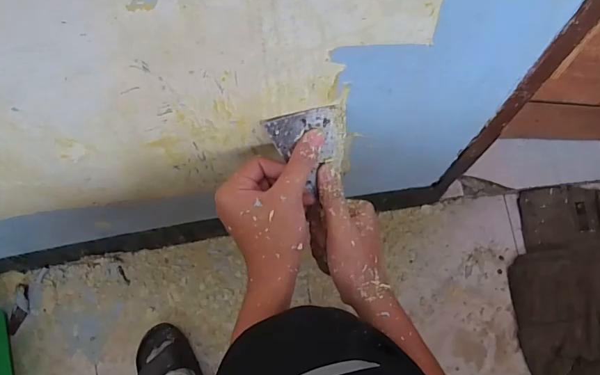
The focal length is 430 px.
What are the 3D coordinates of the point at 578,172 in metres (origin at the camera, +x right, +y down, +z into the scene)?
(0.595, -0.050, 0.779)

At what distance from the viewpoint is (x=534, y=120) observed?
70.8 cm

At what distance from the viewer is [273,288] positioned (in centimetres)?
35.2

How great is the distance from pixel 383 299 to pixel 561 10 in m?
0.300

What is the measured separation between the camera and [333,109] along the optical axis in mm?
372

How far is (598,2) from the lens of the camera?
254 mm

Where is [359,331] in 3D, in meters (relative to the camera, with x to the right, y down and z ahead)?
(0.035, 0.084, 0.241)

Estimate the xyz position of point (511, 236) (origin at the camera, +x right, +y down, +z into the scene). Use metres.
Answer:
(0.402, 0.086, 0.741)

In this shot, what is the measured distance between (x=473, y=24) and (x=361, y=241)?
215 millimetres

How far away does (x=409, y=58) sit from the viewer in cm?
31.9

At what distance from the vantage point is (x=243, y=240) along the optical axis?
0.370 metres

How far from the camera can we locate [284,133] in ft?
1.252

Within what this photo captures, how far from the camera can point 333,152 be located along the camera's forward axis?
0.391 meters

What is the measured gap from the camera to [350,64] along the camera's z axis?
316mm
